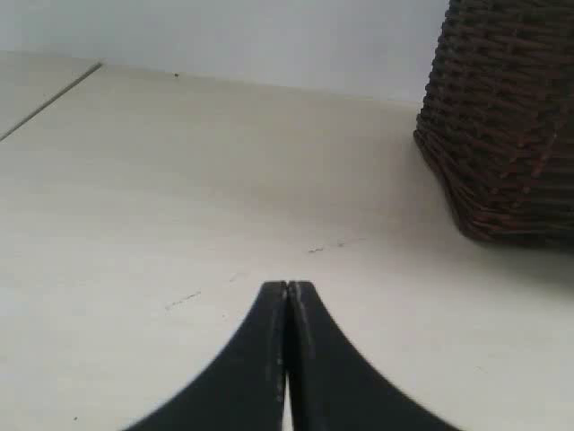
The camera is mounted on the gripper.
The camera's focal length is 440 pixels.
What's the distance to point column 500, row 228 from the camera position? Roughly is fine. 39 cm
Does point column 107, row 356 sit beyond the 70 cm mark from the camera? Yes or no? No
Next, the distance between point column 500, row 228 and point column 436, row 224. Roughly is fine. 6 cm
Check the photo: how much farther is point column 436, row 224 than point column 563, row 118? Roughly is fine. 10 cm
